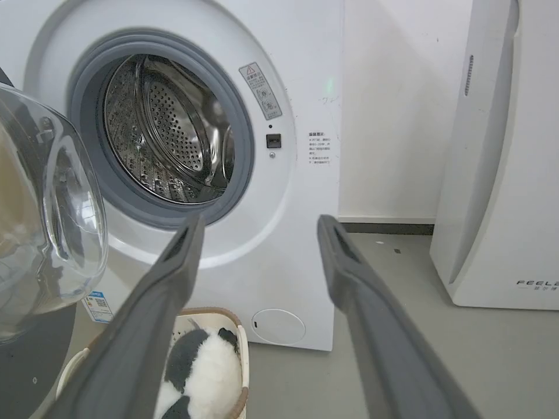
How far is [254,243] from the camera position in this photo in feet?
1.698

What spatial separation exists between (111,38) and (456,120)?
0.727 meters

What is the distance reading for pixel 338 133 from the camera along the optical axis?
0.400 meters

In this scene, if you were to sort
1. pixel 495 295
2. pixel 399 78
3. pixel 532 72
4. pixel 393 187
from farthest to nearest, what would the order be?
pixel 393 187 → pixel 399 78 → pixel 495 295 → pixel 532 72

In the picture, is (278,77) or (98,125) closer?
(278,77)

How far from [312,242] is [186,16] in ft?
1.265

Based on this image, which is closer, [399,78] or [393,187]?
[399,78]

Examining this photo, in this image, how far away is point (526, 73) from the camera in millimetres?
472

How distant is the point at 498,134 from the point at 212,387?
27.02 inches

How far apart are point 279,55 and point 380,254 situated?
757 millimetres

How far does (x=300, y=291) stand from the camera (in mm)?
547

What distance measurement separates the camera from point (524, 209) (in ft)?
1.878

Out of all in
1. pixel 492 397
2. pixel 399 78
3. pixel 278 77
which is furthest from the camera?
pixel 399 78

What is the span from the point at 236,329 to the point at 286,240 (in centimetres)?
20.4

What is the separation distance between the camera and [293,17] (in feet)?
1.128

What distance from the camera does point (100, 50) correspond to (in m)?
0.404

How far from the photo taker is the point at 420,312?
0.739 metres

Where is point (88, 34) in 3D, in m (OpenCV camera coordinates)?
(-0.286, -0.264, 0.396)

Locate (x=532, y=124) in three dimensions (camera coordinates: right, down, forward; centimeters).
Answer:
(42.8, -14.4, 50.1)

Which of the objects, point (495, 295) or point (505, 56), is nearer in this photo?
point (505, 56)

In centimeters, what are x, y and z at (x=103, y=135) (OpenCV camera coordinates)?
(-34.6, -14.7, 53.1)

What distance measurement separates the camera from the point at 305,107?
0.389 meters

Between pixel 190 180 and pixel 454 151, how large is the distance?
711 millimetres
